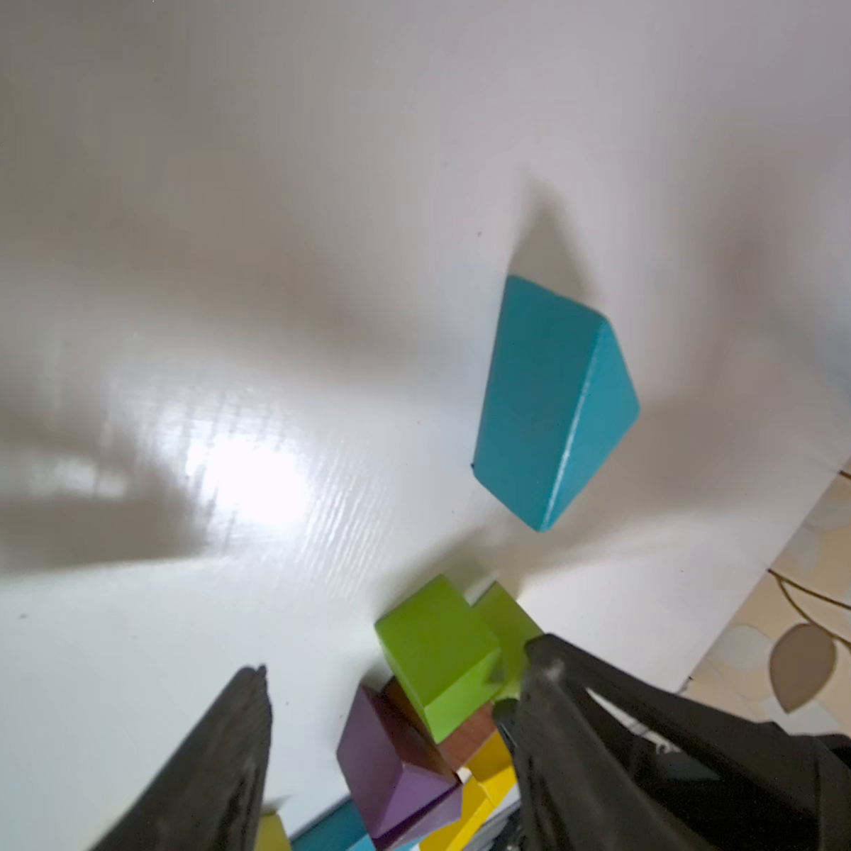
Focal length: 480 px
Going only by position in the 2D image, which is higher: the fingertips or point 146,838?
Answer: the fingertips
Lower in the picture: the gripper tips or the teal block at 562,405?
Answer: the gripper tips
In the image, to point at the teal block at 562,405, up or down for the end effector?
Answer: up
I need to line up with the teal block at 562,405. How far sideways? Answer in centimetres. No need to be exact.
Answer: 4 to the right
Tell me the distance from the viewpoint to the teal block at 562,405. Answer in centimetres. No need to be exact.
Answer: 11
